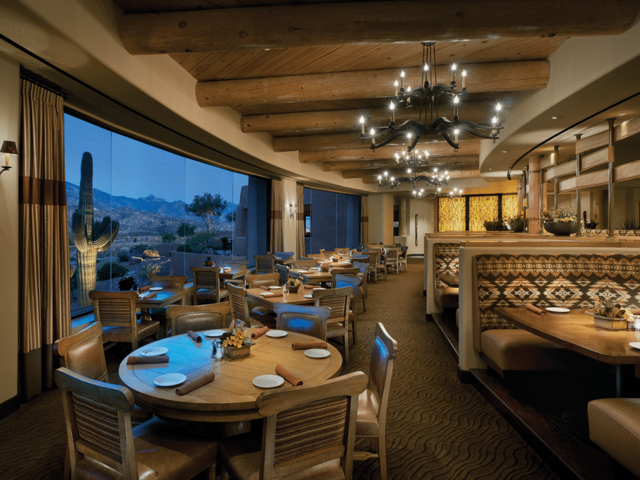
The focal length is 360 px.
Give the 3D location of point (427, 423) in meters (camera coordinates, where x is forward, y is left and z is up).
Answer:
(2.94, -0.88, -1.50)

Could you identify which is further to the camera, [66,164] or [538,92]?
[538,92]

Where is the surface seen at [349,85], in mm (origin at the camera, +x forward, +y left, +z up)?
(4983, -408, 2156)

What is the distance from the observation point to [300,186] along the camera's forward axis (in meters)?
11.5

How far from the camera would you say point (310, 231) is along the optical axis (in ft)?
52.7

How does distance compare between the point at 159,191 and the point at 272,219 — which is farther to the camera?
the point at 272,219

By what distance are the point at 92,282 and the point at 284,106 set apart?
13.9 feet

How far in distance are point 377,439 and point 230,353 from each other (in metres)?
1.12

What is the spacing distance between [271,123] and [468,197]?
13.3 meters

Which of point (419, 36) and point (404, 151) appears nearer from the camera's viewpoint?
point (419, 36)

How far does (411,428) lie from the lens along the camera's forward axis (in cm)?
288

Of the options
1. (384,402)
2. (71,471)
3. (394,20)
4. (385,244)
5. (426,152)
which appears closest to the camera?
(71,471)

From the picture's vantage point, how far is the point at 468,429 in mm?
2868

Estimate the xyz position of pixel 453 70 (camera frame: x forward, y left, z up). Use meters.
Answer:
(3.73, -1.38, 1.76)

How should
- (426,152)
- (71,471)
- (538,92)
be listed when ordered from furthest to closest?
(426,152), (538,92), (71,471)

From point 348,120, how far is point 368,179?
8.44 metres

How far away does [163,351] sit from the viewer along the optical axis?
2.28 m

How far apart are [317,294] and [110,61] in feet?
10.1

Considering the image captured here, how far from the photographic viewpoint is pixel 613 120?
5440 mm

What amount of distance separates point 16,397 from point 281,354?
272 centimetres

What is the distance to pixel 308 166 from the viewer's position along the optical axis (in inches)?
427

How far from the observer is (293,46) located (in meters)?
3.43

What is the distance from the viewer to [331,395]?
144 centimetres
